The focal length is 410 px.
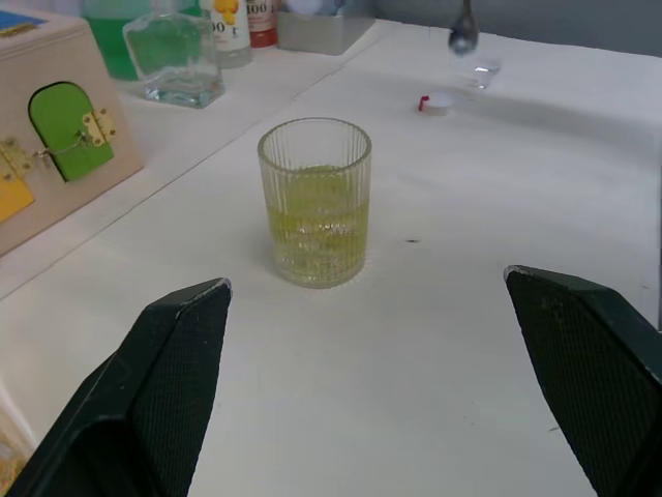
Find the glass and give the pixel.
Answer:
(314, 202)

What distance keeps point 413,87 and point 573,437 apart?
1.618 feet

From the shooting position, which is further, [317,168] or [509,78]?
[509,78]

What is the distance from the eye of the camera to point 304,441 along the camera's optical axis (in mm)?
209

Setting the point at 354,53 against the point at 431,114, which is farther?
the point at 354,53

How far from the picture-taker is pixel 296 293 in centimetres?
28.3

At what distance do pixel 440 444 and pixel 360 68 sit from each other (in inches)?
19.06

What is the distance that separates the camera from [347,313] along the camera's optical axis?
10.61 inches

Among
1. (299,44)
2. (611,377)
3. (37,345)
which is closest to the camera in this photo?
(611,377)

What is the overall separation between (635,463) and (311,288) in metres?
0.232

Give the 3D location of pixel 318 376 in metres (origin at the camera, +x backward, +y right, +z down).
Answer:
(-0.236, -0.007, 0.074)

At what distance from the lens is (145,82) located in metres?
0.469

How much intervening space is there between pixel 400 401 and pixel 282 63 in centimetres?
49.4

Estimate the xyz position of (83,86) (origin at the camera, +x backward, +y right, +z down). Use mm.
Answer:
(-311, -191, -125)

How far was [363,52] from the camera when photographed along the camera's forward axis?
59.2cm

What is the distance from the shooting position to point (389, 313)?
26.8 cm

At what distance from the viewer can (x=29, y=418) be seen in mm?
223

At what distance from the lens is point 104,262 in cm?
30.7
